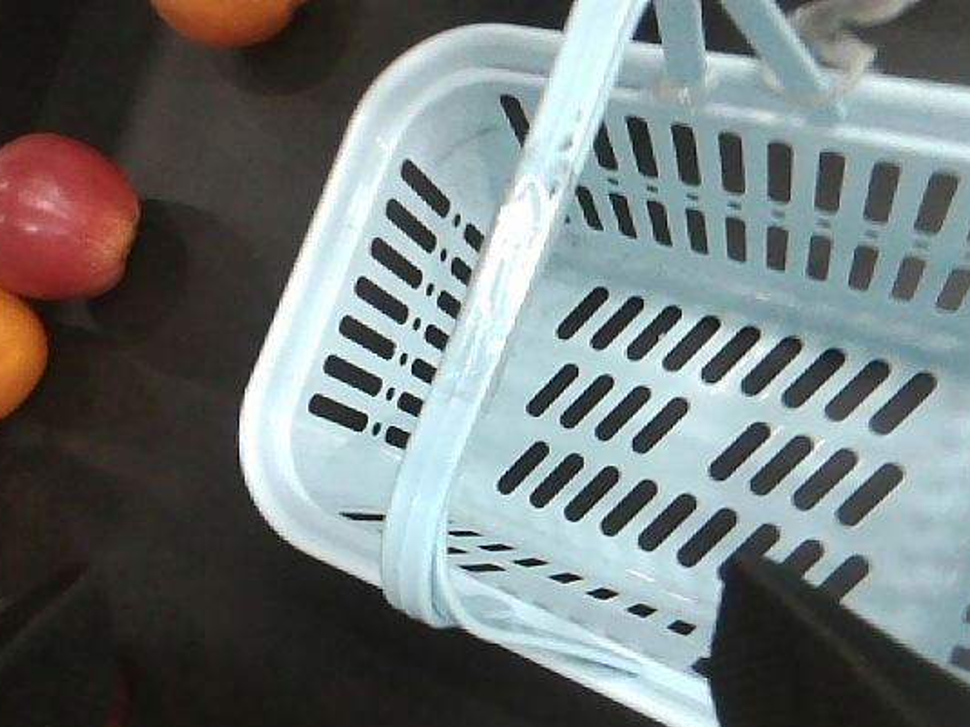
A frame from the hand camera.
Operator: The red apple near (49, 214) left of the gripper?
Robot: Yes
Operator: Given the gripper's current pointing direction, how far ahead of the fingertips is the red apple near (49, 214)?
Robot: Approximately 0.38 m
